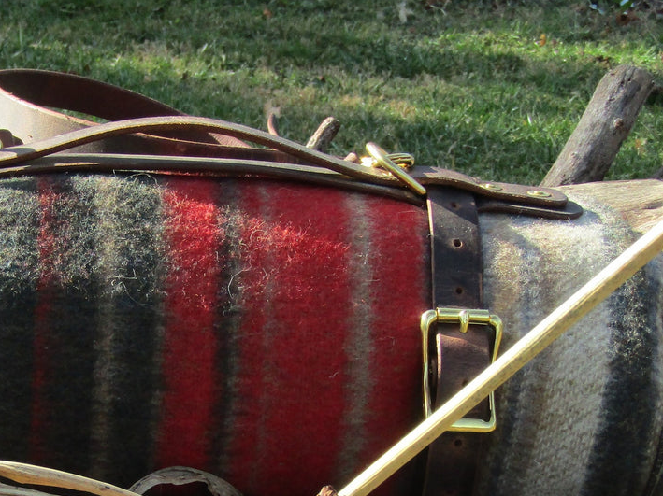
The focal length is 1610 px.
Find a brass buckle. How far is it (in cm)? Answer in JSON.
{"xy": [463, 327], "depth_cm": 74.1}
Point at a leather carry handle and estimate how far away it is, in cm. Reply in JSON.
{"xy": [173, 158], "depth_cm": 77.8}
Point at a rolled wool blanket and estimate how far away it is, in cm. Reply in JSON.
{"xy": [151, 335], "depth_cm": 74.2}
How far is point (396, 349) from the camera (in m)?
0.751
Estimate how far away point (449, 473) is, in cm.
76.2
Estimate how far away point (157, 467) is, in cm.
76.5
